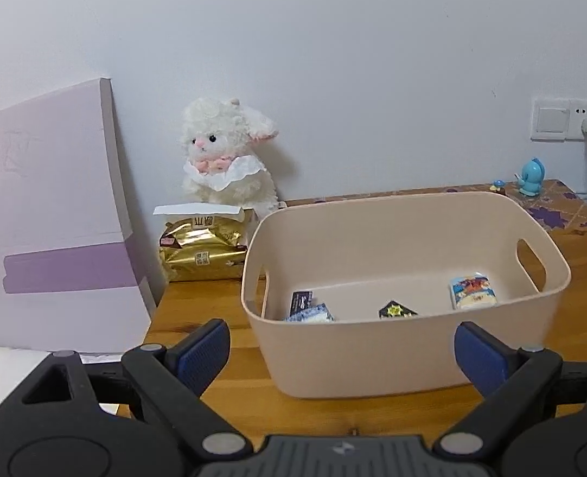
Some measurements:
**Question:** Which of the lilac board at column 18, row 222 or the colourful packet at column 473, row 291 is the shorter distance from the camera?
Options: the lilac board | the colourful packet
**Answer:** the colourful packet

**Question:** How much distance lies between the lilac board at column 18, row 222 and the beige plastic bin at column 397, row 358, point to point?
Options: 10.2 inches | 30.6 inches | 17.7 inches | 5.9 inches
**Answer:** 30.6 inches

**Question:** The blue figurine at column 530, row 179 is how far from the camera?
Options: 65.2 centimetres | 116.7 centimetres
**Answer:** 65.2 centimetres

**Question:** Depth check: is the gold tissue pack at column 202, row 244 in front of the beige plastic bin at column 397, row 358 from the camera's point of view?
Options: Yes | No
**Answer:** No

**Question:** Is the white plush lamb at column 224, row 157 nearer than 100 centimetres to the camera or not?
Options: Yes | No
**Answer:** Yes

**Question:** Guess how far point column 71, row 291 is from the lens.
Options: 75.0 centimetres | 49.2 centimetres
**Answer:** 75.0 centimetres

